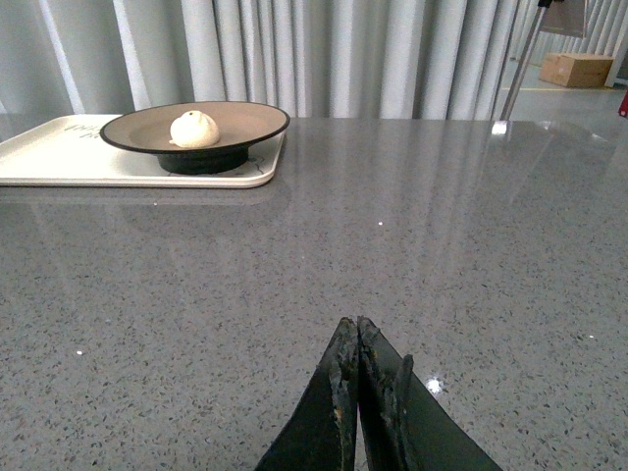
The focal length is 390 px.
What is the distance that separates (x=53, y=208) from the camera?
1.274ft

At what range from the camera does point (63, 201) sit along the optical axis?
0.401 metres

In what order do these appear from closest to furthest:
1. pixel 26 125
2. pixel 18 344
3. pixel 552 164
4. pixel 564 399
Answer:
1. pixel 564 399
2. pixel 18 344
3. pixel 552 164
4. pixel 26 125

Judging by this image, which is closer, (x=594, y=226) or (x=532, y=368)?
(x=532, y=368)

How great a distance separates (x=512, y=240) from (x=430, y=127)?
1.206ft

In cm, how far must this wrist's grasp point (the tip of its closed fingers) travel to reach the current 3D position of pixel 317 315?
16.2

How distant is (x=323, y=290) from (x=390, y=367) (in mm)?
205

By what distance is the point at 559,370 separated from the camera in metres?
0.224

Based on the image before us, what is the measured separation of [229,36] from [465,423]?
2.160 feet

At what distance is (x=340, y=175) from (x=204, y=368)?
12.06 inches

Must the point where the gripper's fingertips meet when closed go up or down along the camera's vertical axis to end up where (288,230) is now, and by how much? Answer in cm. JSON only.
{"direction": "up", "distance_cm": 3.2}

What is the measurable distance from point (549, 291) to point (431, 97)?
501 mm

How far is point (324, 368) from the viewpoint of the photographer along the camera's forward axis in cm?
7.8

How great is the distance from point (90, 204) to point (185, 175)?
0.106m

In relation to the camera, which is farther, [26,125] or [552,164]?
[26,125]

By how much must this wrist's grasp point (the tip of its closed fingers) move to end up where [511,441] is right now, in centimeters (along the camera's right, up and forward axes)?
(8.8, -7.5, 8.7)

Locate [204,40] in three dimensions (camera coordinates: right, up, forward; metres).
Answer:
(-0.182, 0.331, 0.644)

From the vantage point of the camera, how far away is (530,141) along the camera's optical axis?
23.63 inches

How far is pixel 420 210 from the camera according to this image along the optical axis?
39.5cm

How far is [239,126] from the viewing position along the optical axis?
0.539 meters

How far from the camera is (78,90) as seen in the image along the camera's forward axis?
0.684 m

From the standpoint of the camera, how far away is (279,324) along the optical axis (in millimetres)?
252

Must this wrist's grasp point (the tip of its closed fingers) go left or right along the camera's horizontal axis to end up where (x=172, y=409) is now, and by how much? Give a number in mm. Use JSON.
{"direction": "left", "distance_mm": 81}

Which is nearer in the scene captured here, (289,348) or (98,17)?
(289,348)

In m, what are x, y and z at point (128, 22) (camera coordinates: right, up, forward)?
(-0.298, 0.350, 0.619)

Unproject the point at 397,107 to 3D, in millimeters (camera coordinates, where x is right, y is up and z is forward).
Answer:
(149, 237, 694)

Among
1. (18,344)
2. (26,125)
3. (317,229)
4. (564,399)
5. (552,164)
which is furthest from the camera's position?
(26,125)
